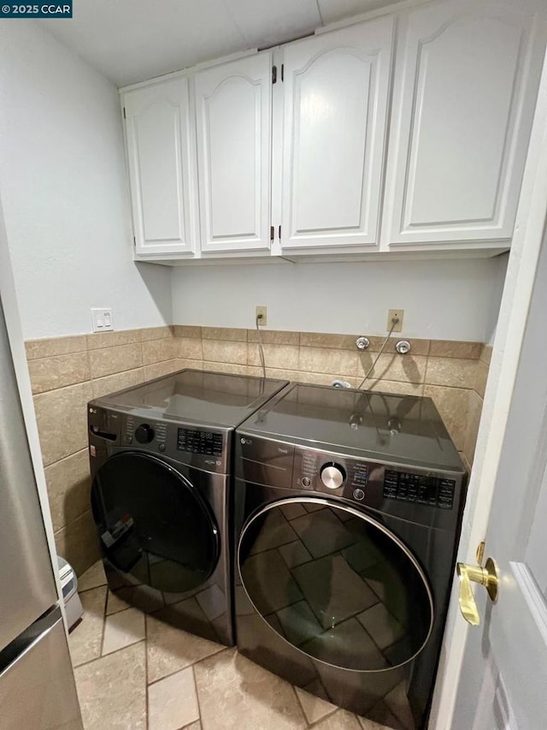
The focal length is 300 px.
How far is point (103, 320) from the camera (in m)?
1.51
